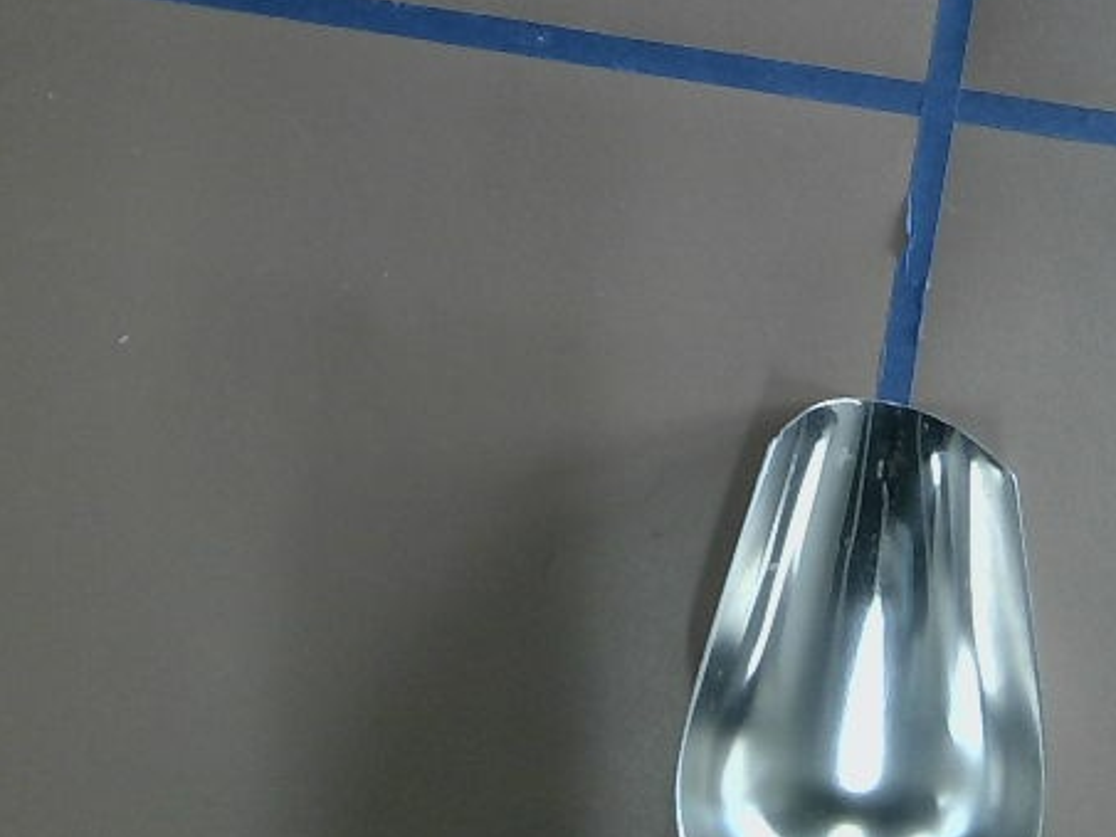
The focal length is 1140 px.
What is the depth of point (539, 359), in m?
0.334
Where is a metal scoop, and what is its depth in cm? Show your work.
Pixel: (865, 732)
Endpoints: (712, 634), (1030, 634)
Span in the image = 1030 - 712 = 318 px
Actual span ≈ 8.9 cm
Distance from the camera = focal length × actual span / span in the image = 1140 × 8.9 / 318 = 31.9 cm
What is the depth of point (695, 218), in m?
0.334
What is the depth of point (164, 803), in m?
0.333
